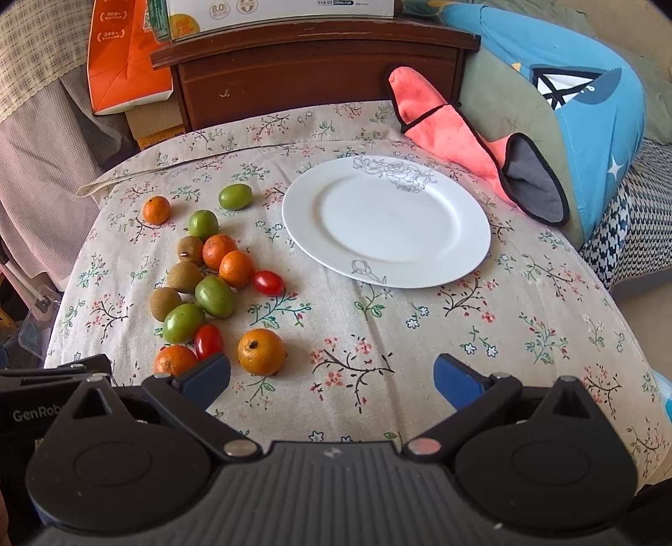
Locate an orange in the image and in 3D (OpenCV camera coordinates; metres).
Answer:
[261,351], at (-0.045, 0.044, 0.195)

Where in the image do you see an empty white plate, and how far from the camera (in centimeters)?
(386, 220), 30.6 centimeters

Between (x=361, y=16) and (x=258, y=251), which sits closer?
(x=258, y=251)

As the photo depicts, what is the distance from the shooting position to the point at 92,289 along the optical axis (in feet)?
0.853

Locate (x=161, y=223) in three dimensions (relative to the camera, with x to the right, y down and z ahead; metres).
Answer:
(-0.197, -0.068, 0.322)

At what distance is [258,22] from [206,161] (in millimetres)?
237

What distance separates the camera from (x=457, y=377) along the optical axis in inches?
4.15

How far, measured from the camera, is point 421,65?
0.404 meters

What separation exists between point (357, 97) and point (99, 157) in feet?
1.677

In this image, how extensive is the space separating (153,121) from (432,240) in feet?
1.861

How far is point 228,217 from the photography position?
319 millimetres

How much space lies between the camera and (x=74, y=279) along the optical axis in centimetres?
27.3

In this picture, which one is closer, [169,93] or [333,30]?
[333,30]

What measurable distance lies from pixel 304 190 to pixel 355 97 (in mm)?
237

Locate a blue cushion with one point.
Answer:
(587, 96)

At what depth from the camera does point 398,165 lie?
14.25 inches

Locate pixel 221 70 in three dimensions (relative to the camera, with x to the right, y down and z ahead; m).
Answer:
(-0.160, -0.308, 0.359)

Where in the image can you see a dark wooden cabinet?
(315,71)

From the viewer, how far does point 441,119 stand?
40.5 centimetres

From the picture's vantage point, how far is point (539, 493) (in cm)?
3.7
